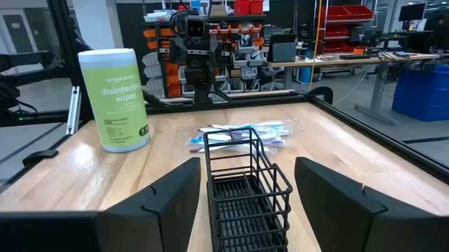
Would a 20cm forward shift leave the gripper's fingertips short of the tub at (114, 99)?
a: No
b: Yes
b
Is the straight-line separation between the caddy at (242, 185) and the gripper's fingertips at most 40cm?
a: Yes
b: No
a
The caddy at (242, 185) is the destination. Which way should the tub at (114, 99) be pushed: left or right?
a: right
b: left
a
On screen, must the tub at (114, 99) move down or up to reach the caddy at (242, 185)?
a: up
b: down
b
